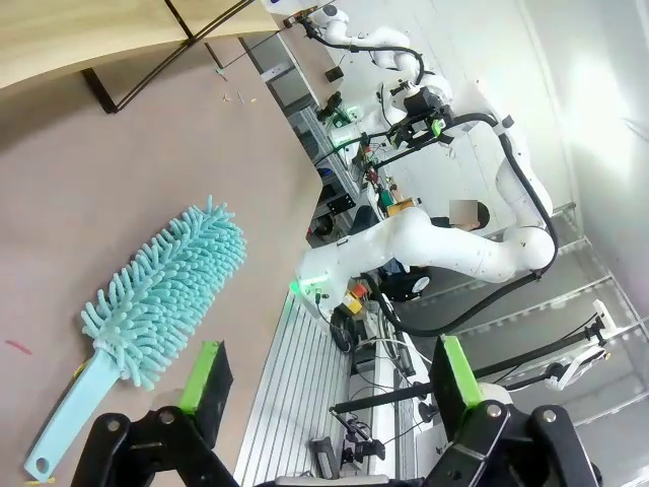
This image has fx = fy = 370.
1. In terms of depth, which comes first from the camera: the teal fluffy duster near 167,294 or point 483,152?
the teal fluffy duster near 167,294
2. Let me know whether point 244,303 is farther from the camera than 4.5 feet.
no
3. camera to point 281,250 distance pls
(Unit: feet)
roughly 2.4 feet
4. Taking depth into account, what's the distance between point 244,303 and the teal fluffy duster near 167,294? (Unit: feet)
roughly 0.7 feet
